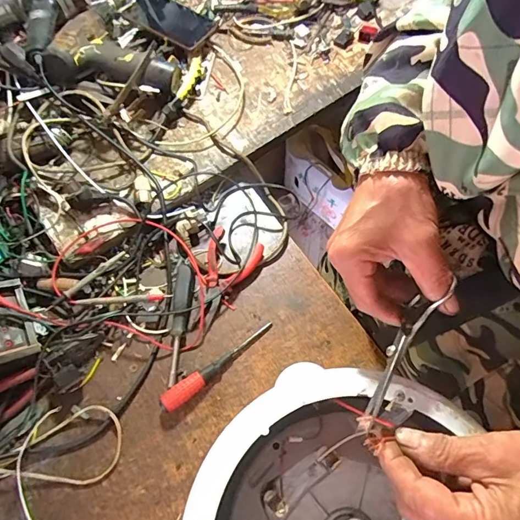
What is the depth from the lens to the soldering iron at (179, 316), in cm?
54.6
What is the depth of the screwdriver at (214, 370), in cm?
52.2
